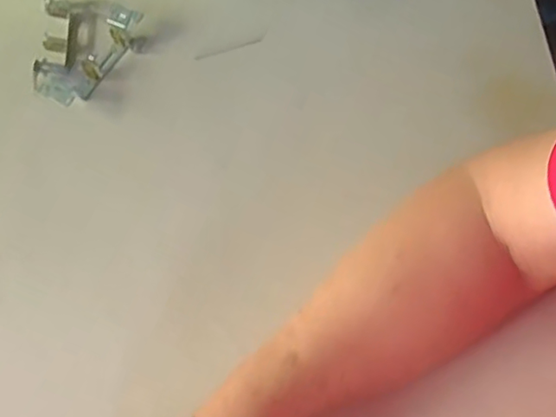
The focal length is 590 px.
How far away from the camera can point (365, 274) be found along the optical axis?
35.1 centimetres

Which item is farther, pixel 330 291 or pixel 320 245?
pixel 320 245

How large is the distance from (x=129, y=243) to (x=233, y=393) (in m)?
0.165

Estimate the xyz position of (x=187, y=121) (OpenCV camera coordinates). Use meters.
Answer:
(-0.069, -0.071, 0.493)

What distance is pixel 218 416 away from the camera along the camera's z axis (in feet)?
1.121

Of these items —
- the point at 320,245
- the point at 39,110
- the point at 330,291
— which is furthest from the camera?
the point at 39,110

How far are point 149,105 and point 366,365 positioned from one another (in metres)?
0.285

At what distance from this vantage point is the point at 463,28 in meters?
0.490

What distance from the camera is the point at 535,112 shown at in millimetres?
444

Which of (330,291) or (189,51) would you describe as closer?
(330,291)

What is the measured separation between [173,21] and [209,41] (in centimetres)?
4.5

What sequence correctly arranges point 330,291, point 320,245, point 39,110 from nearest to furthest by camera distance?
point 330,291
point 320,245
point 39,110

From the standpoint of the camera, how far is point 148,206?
0.471 meters

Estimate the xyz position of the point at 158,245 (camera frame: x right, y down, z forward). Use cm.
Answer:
(-8.5, 2.6, 46.4)

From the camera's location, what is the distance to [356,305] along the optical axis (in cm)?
34.8

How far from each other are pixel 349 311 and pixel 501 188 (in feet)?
0.381

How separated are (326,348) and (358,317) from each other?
0.025m

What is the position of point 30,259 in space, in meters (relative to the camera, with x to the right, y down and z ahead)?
(-0.174, 0.036, 0.469)

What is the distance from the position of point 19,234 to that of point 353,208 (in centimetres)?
24.7

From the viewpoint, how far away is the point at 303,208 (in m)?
0.469

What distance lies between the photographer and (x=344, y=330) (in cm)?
34.8

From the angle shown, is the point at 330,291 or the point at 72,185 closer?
the point at 330,291

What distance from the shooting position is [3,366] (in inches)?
17.72
